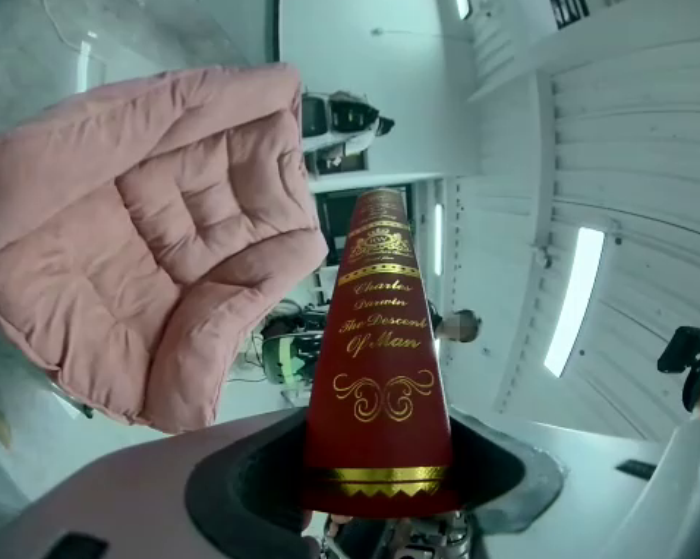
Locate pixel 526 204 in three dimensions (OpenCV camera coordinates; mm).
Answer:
(1817, -842, 1865)

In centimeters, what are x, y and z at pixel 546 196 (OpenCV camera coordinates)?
(173.2, -79.7, 149.9)

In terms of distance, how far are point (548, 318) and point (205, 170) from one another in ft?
9.026

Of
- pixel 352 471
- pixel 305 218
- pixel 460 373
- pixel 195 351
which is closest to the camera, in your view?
pixel 352 471

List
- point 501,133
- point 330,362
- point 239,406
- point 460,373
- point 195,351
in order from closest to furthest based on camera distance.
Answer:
point 330,362 < point 195,351 < point 239,406 < point 501,133 < point 460,373

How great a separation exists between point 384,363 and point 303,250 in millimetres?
697

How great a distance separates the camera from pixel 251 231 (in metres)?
0.662

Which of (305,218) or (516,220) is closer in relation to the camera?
(305,218)

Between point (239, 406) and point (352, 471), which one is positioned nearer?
point (352, 471)

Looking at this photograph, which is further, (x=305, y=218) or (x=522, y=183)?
(x=522, y=183)

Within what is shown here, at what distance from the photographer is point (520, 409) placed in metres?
2.059

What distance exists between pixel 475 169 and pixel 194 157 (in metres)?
3.214

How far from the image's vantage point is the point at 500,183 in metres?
2.238

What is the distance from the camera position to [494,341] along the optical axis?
2.645 meters

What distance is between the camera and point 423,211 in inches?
170.68

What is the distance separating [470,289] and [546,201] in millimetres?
1944

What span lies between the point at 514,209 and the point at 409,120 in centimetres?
163.2

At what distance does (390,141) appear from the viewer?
244.1cm

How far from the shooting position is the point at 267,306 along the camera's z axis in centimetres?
65.4

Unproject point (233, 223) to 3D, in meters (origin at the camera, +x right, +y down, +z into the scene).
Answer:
(-0.341, -0.167, 0.618)

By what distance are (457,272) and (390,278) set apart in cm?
400.4

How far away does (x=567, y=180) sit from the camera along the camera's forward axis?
1.325m

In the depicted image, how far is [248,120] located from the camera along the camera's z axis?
1.631 ft
